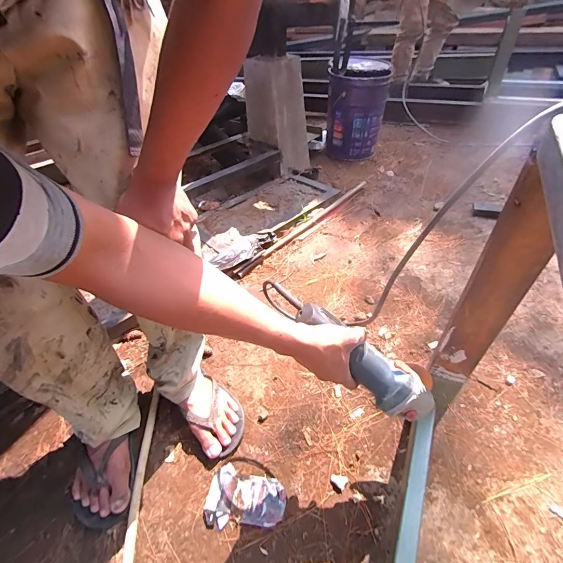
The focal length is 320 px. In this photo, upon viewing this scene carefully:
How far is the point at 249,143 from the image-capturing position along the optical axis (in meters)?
1.469

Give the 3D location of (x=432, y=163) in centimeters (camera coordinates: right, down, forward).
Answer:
(74.4, -57.8, 157.6)

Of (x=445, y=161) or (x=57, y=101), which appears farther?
(x=445, y=161)

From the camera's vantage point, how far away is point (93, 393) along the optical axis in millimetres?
580

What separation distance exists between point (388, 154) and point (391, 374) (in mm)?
1458

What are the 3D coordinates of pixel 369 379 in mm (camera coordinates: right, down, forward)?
(132, 147, 482)

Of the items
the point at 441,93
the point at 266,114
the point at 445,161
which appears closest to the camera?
the point at 266,114

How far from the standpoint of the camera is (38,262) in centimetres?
23.8

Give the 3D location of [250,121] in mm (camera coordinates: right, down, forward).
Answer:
(-137, -709, 1419)

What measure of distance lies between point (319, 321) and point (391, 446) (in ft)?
1.185

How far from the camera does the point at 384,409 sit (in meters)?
0.487

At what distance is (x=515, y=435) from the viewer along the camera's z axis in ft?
2.102

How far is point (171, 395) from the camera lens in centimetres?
68.5

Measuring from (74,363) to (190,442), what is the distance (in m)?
0.295

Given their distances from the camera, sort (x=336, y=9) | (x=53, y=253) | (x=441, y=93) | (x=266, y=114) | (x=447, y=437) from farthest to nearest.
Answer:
(x=441, y=93) > (x=266, y=114) > (x=336, y=9) > (x=447, y=437) > (x=53, y=253)

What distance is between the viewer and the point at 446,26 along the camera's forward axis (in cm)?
193.6

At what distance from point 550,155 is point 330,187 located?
1147 millimetres

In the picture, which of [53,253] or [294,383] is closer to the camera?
[53,253]

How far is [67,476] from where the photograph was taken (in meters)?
0.655

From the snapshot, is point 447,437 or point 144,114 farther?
point 447,437

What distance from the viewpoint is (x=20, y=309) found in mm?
408

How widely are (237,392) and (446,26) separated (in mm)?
2421

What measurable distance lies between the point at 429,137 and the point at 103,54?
1766 mm
